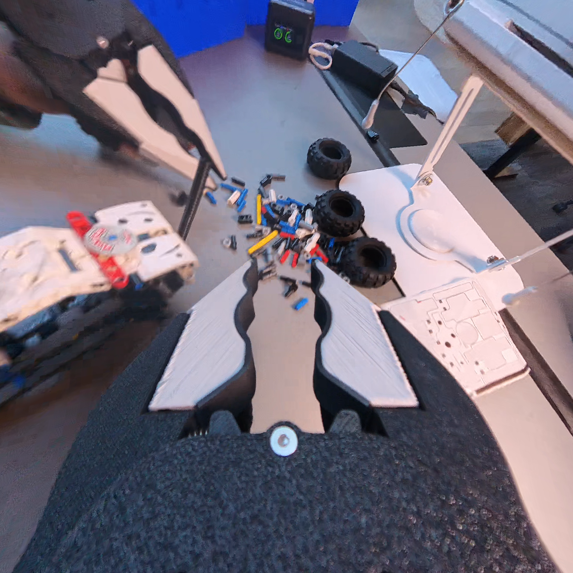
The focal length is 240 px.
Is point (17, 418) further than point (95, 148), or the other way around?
point (95, 148)

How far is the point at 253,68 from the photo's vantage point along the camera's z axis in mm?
383

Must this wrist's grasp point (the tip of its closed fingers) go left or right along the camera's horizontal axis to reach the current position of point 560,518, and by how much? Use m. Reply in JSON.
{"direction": "right", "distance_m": 0.222}

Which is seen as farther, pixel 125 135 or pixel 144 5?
pixel 144 5

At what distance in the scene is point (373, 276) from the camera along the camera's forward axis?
229mm

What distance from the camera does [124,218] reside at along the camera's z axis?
0.487 ft

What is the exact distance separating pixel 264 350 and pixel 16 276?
15.3cm

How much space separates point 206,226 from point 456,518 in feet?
0.826

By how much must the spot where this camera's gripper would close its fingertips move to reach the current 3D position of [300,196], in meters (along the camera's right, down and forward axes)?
(0.017, -0.093, 0.135)

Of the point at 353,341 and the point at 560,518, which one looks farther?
the point at 560,518

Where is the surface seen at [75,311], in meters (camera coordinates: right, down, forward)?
(-0.129, 0.015, 0.147)

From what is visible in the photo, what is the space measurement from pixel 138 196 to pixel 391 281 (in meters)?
0.278

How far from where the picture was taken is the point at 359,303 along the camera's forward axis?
9.9 centimetres

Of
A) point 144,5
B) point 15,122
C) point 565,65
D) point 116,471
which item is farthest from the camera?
point 144,5

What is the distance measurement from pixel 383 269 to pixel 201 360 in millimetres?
204

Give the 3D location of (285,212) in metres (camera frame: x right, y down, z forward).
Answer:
(-0.001, -0.082, 0.267)

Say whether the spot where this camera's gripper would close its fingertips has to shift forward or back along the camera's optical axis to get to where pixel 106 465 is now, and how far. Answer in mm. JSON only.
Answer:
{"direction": "back", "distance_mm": 101}

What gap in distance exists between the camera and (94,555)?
0.038m

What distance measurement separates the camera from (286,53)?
412 mm

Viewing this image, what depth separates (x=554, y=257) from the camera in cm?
33.2

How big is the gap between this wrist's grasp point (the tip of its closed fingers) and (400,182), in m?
0.267

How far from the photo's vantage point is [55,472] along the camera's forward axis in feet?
0.488

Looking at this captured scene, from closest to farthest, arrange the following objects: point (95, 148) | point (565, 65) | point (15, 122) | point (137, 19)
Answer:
point (565, 65)
point (137, 19)
point (15, 122)
point (95, 148)

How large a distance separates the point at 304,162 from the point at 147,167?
0.185 m

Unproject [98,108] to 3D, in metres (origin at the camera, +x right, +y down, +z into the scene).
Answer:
(-0.130, -0.122, 0.165)

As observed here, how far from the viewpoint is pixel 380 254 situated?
0.248 meters

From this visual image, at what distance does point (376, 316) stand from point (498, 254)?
0.320 m
